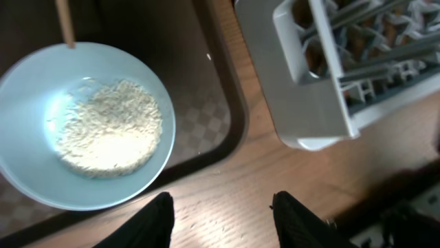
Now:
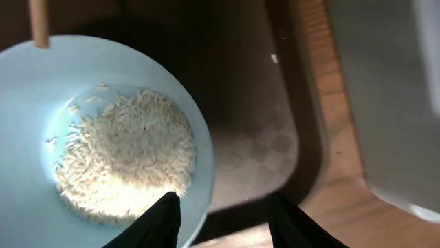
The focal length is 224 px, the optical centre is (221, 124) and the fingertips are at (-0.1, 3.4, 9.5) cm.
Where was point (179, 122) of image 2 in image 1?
[148, 101]
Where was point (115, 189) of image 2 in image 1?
[107, 146]
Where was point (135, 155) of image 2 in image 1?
[120, 122]
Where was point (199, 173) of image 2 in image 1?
[165, 133]
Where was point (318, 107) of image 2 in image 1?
[239, 87]
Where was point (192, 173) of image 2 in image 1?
[160, 133]
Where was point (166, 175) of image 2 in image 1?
[142, 134]
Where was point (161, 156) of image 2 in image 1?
[138, 122]
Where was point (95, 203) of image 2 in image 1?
[90, 162]
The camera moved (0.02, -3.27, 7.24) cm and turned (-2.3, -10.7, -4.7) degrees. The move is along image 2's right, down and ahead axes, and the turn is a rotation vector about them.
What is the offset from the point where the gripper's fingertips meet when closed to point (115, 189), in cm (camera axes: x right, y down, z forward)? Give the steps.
Same point in image 1: (107, 146)
Lens distortion: small
Corrected for the turn = (107, 146) rotated by (2.3, 10.7, 4.7) degrees = (155, 129)
Parallax in y = 129 − 189 = -60 px
Pixels from centre = 129 − 124 = 5 px
Depth = (focal length × move down − pixels from centre × move ahead) / parallax = (224 × (-3.27) − 5 × 7.24) / (-60) = (-732.48 − 36.2) / (-60) = -768.68 / (-60) = 12.8 cm
Right of the camera = (x − centre x) × depth / focal length = (115 − 221) × 12.8 / 224 = -6.1 cm
Down from the camera = (y − centre y) × depth / focal length = (189 − 124) × 12.8 / 224 = 3.7 cm
Offset = (right, down, depth) − fingertips = (-6.1, 3.7, 12.8) − (-0.1, 3.4, 9.5) = (-6.0, 0.3, 3.3) cm
Between the fingers? no
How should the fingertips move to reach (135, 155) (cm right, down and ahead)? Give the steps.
Same point in image 1: (120, 122)
Lens distortion: small
Corrected for the turn = (120, 122) rotated by (2.3, 10.7, 4.7) degrees = (168, 107)
Parallax in y = 107 − 155 = -48 px
Pixels from centre = 107 − 124 = -17 px
Depth = (focal length × move down − pixels from centre × move ahead) / parallax = (224 × (-3.27) − (-17) × 7.24) / (-48) = (-732.48 − (-123.08)) / (-48) = -609.4 / (-48) = 12.7 cm
Right of the camera = (x − centre x) × depth / focal length = (135 − 221) × 12.7 / 224 = -4.9 cm
Down from the camera = (y − centre y) × depth / focal length = (155 − 124) × 12.7 / 224 = 1.8 cm
Offset = (right, down, depth) − fingertips = (-4.9, 1.8, 12.7) − (-0.1, 3.4, 9.5) = (-4.8, -1.6, 3.2) cm
Between the fingers? no
